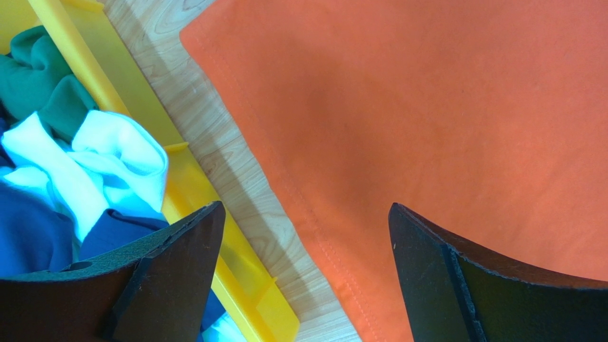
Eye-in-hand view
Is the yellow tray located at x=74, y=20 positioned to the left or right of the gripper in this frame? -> left
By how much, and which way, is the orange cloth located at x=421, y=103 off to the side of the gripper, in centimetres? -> 7.0 centimetres right
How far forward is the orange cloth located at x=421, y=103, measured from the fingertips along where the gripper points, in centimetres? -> 7.5 centimetres
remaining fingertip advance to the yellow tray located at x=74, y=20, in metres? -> 0.128 metres
